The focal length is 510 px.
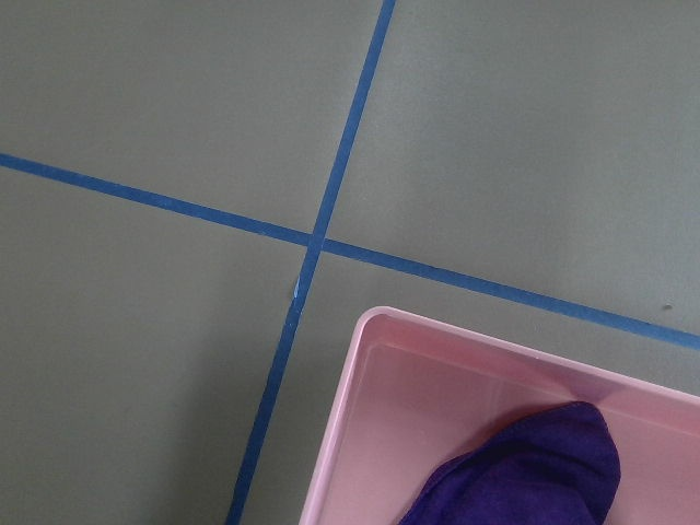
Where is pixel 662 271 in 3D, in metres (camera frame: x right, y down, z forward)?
(0.231, 0.008, 0.375)

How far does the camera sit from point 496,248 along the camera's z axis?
379 millimetres

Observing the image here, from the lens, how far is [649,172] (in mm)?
391

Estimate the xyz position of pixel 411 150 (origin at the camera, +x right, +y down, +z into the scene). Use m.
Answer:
(0.047, -0.087, 0.396)

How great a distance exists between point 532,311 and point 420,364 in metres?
0.091

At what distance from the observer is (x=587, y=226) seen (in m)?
0.382

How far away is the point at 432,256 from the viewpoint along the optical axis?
1.241 feet

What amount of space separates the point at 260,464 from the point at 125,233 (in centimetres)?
19.8

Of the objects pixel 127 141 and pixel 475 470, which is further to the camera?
pixel 127 141

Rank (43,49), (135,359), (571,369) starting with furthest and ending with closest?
1. (43,49)
2. (135,359)
3. (571,369)

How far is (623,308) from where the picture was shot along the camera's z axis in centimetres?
36.9

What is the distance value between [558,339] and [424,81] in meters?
0.225

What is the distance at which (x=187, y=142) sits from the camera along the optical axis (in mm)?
399

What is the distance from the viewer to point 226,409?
1.168ft

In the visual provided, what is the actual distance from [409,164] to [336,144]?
0.195 feet

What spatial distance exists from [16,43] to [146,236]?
209 mm

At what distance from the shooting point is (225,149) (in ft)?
1.305

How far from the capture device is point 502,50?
16.33 inches

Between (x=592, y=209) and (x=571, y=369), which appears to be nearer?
(x=571, y=369)

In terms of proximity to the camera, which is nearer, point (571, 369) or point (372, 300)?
point (571, 369)

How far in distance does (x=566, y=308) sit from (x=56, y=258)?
1.249ft

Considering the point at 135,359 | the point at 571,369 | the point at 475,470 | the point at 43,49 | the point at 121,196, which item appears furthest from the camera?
the point at 43,49

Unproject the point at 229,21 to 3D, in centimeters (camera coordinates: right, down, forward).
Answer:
(-10.2, -20.0, 42.3)
